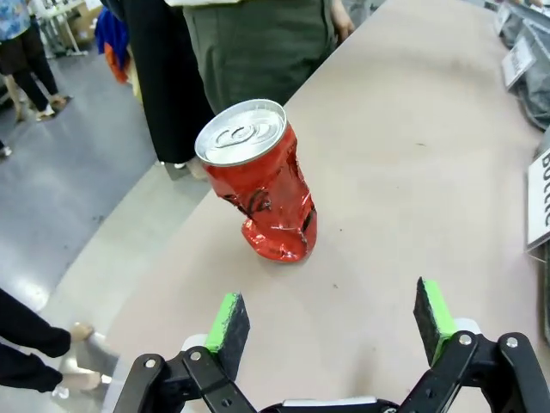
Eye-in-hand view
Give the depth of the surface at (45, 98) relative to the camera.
approx. 84.9 in
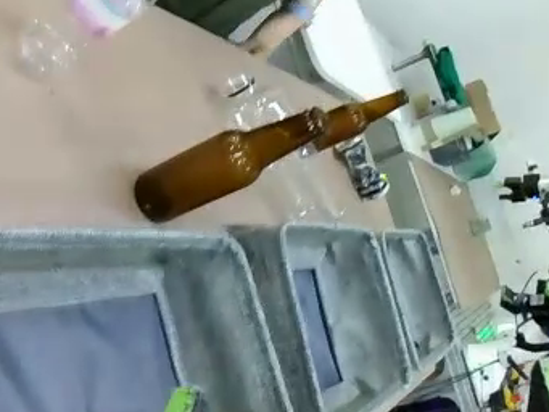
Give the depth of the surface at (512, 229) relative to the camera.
approx. 129.1 in
